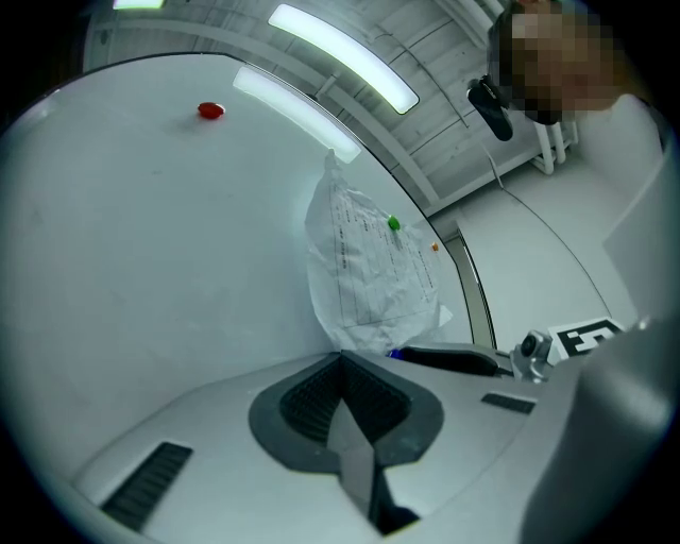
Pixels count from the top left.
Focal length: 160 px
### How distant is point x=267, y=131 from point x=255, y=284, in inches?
7.5 in

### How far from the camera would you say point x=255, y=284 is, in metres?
0.092 m

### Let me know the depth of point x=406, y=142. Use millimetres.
1209 mm

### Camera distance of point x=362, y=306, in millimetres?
142 mm

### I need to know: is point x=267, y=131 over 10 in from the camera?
no

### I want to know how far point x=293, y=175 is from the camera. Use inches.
5.9 in

